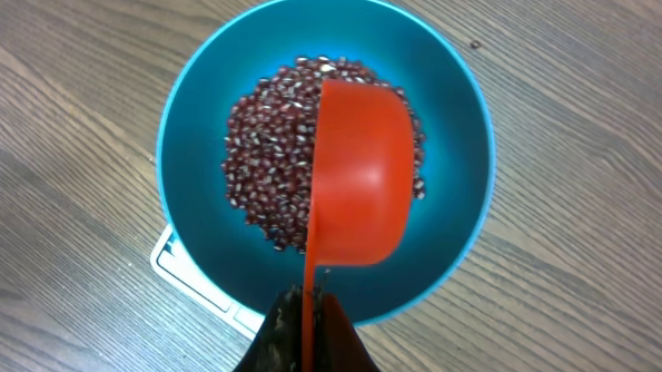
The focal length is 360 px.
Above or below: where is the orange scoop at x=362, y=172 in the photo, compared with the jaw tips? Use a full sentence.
In the photo, the orange scoop at x=362, y=172 is above the jaw tips.
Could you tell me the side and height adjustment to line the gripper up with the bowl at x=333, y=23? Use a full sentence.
In the plane perpendicular to the gripper's axis, the tool must move to align with the bowl by 0.008 m to the right and 0.066 m up.
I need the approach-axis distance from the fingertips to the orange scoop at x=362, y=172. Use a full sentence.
For the fingertips to be even with the orange scoop, the arm must advance 0.017 m.
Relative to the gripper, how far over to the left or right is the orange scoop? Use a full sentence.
The off-center distance of the orange scoop from the gripper centerline is 0.012 m to the right.
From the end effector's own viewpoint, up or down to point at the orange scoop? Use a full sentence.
To be aimed dead at the orange scoop, I should move in my camera view up.
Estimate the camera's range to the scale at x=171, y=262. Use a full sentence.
Along the camera's viewing axis, the scale is 0.273 m out.
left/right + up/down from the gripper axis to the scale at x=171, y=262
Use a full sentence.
The in-plane displacement from the gripper axis to the scale at x=171, y=262 amounts to 0.111 m to the left and 0.101 m down.
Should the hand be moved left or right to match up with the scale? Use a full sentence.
Aligning the TCP with the scale requires a shift to the left.
